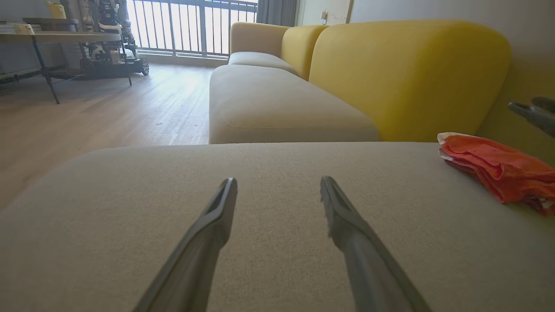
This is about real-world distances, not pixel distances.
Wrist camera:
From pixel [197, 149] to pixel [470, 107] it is 83.0 centimeters.
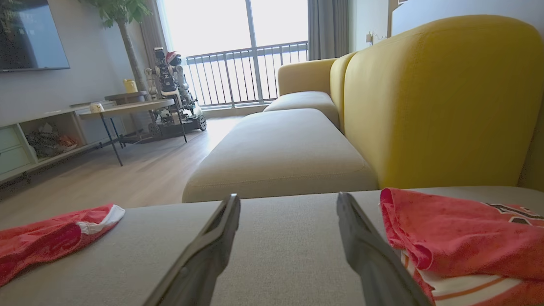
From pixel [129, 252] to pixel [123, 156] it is 244.5 centimeters.
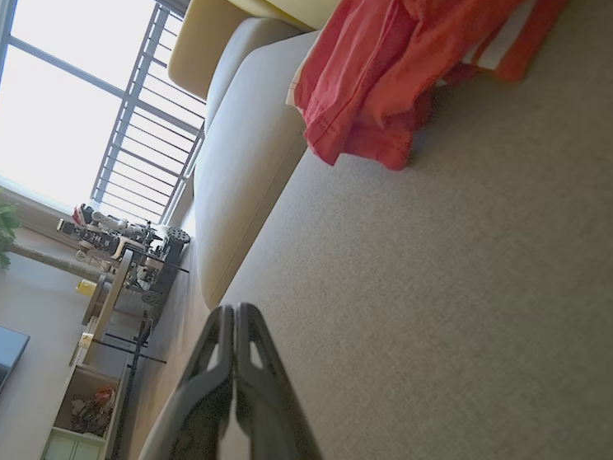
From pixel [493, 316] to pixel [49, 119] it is 460.5 centimeters.
